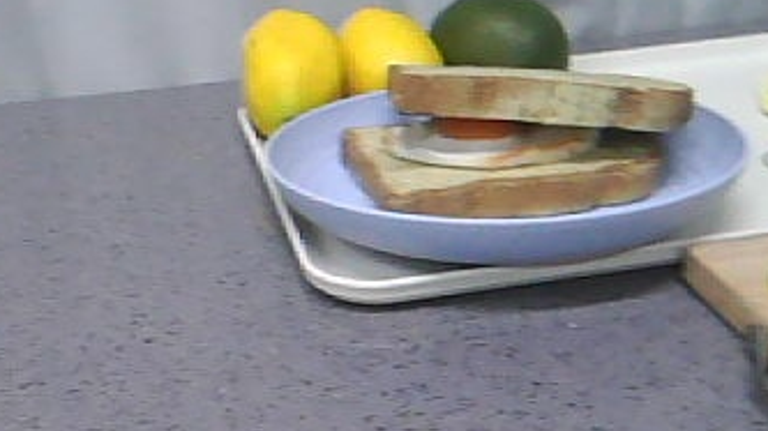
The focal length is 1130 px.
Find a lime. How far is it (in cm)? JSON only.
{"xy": [485, 28], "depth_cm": 65.3}
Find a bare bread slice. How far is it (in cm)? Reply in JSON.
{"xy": [556, 97], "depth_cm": 50.6}
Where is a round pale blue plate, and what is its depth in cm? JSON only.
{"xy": [480, 238], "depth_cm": 45.5}
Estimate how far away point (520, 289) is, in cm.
49.8
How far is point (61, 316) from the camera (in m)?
0.505
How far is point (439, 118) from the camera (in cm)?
54.4
